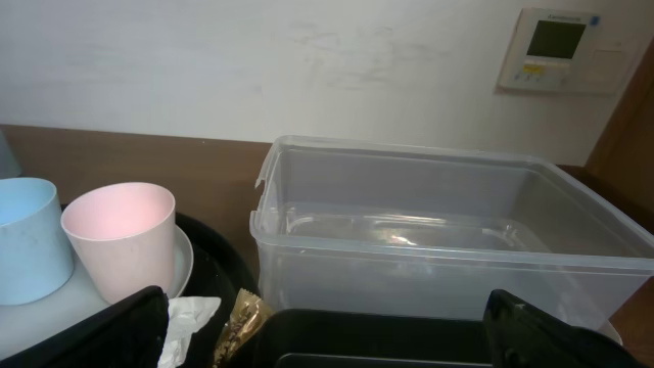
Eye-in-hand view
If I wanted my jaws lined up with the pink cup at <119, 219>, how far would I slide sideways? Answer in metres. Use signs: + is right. -0.186
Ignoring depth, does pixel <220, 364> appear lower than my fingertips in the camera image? yes
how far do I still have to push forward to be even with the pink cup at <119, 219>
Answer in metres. 0.183
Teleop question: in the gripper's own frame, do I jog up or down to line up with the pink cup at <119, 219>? down
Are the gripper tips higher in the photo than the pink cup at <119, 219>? no
